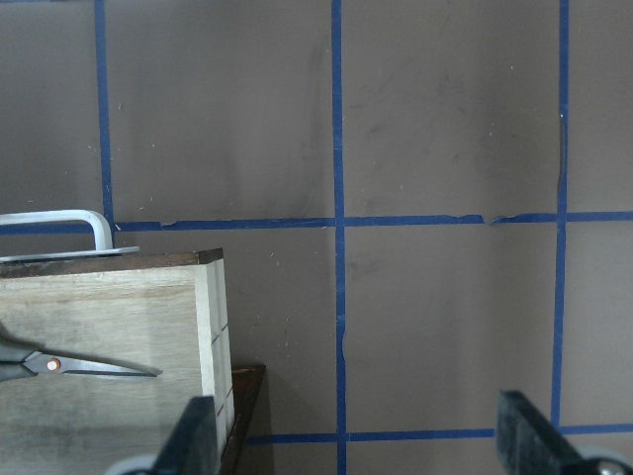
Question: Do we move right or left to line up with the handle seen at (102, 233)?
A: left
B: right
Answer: A

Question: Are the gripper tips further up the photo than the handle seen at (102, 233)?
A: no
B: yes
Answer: A

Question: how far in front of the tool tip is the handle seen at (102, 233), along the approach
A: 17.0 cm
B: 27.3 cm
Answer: A

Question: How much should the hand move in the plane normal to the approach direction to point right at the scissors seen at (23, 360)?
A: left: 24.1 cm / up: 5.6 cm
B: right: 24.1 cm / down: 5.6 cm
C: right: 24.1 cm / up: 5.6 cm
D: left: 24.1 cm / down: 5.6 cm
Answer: D

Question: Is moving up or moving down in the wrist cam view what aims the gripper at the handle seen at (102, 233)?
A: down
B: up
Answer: B

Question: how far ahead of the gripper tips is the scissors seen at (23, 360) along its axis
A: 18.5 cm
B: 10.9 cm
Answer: A

